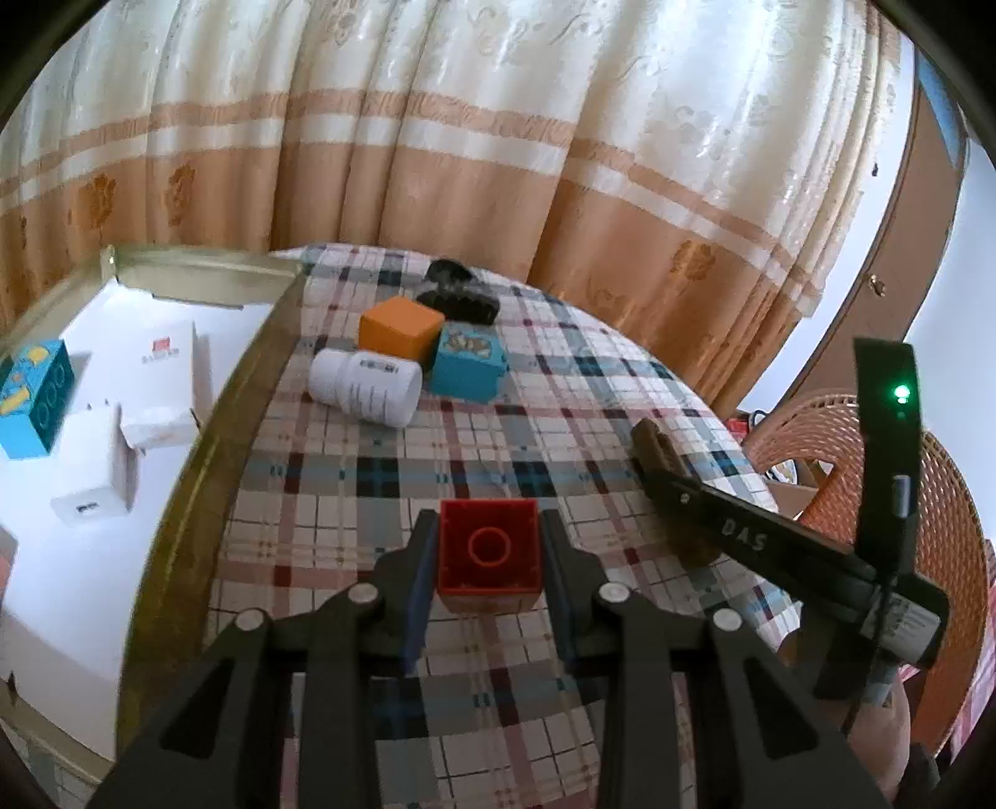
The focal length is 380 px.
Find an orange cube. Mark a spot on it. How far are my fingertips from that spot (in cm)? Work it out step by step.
Where the fingertips would meet: pixel (486, 524), depth ≈ 13.1 cm
Orange cube: pixel (399, 327), depth ≈ 20.5 cm
Ahead = object depth − fingertip depth = 20.5 − 13.1 = 7.4 cm
Right of the fingertips ≈ -4.9 cm
Down from the fingertips ≈ -9.0 cm
Total distance = √(ahead² + right² + down²) = √(7.4² + (-4.9)² + (-9.0)²) = 12.6 cm
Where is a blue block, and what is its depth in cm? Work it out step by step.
Location: (468, 369)
Opposite edges: (436, 355), (505, 372)
Apparent span = √((505 − 436)² + (372 − 355)²) = 71 px
Real span ≈ 4.2 cm
Distance from the camera = focal length × real span ÷ apparent span = 380 × 4.2 ÷ 71 = 22.5 cm
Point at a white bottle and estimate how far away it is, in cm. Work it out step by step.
Location: (371, 386)
Opposite edges: (356, 416), (372, 352)
Apparent span = √((372 − 356)² + (416 − 352)²) = 66 px
Real span ≈ 3.3 cm
Distance from the camera = focal length × real span ÷ apparent span = 380 × 3.3 ÷ 66 = 19.0 cm
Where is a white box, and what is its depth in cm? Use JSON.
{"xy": [160, 408], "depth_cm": 12.4}
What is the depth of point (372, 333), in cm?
20.7
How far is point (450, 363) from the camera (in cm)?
21.6
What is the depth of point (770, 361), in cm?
62.8
